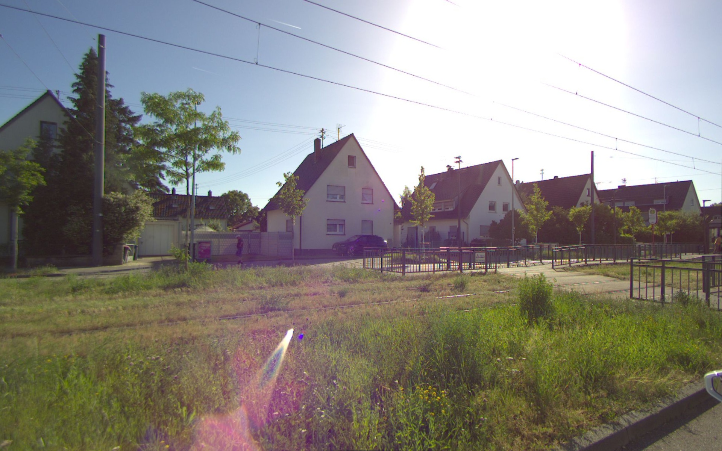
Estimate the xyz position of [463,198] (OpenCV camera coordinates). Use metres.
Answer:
(10.81, -3.14, 40.32)

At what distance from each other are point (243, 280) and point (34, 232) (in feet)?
46.7

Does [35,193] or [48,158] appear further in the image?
[48,158]

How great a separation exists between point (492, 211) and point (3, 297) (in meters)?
39.5

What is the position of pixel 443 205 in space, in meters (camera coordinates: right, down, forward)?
(9.04, -2.51, 42.21)

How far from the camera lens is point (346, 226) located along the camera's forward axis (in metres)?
31.3

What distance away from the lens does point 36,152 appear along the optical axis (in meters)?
18.2

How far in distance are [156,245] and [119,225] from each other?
9.68 m

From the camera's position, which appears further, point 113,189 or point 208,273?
point 113,189

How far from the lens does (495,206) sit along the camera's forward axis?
1609 inches

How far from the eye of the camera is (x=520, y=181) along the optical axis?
191ft

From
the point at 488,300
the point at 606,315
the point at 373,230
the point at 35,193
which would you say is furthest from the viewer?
the point at 373,230

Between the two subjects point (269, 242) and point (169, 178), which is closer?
point (169, 178)

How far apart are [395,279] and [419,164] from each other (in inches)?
615

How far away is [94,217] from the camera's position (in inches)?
707

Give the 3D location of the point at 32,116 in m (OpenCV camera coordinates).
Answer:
(-18.84, -6.10, 21.03)

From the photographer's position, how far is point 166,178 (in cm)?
1256

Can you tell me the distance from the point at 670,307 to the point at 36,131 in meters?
28.9

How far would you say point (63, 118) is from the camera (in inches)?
858

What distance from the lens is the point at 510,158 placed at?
113 feet

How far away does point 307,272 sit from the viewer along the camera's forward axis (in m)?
12.2

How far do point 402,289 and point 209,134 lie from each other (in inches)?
332

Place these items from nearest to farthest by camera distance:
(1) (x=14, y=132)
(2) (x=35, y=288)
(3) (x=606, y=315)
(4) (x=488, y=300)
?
(3) (x=606, y=315) < (4) (x=488, y=300) < (2) (x=35, y=288) < (1) (x=14, y=132)
